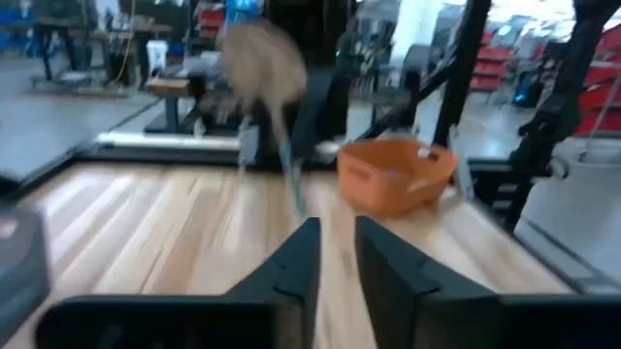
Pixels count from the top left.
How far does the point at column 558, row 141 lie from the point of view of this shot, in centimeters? 67.5 cm
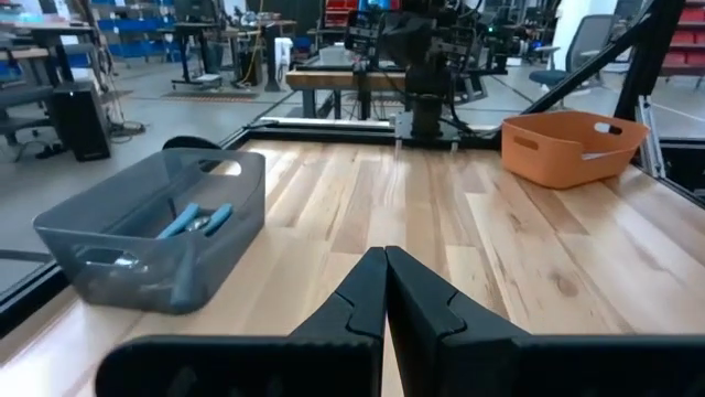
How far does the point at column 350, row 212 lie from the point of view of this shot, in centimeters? 47.1 cm
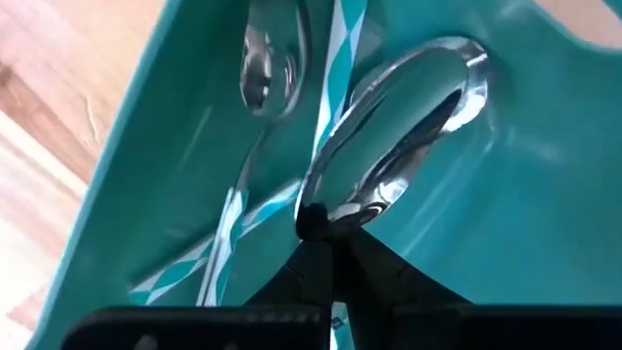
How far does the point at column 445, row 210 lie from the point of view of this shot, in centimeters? 14.6 cm
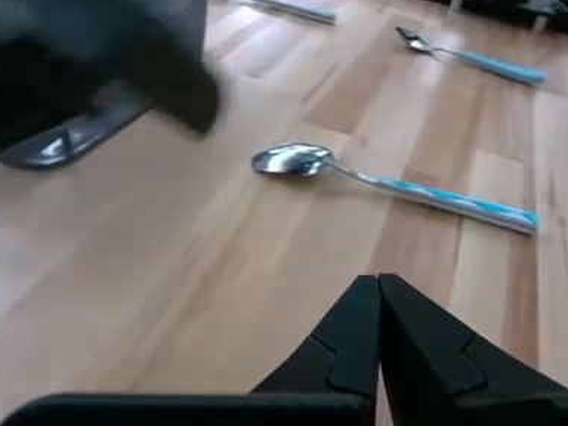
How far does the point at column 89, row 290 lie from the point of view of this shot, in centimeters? 22.1 cm
